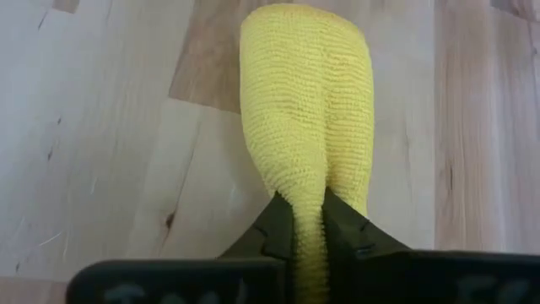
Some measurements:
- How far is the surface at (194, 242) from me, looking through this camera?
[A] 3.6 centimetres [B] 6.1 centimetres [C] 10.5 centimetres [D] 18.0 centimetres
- [C]
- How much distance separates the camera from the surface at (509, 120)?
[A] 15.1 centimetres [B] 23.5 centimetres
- [A]
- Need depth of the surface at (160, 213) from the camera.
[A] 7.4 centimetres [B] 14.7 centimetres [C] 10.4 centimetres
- [C]
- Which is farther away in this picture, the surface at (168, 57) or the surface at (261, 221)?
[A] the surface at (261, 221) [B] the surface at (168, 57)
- [B]
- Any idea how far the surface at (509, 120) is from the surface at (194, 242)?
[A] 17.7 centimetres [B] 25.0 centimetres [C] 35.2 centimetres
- [A]
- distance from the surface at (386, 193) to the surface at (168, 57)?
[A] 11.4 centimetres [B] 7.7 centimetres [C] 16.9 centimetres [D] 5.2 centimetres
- [A]
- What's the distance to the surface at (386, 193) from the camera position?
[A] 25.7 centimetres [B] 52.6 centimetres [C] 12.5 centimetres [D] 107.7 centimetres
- [C]
